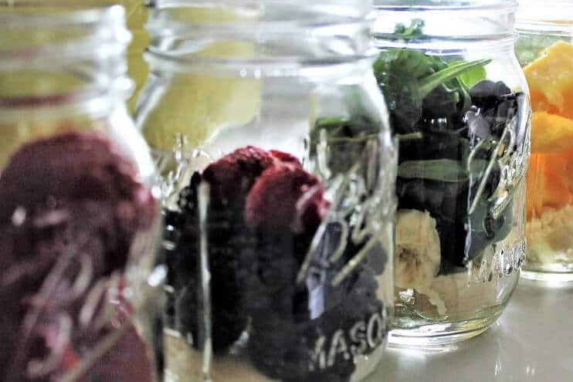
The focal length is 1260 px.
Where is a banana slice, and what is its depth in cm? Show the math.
Pixel: (418, 255)
Edges: (409, 210), (439, 314)
Apparent size = sqrt((439 - 409)**2 + (314 - 210)**2) = 108 px
Real size ~ 3.9 cm
Distance from the camera = focal length * real size / apparent size = 1260 * 3.9 / 108 = 45.5 cm
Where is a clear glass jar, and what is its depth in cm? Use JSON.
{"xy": [452, 152], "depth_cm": 45.3}
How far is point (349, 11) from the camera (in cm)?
40.1
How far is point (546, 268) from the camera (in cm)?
52.7
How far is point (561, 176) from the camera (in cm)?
51.7
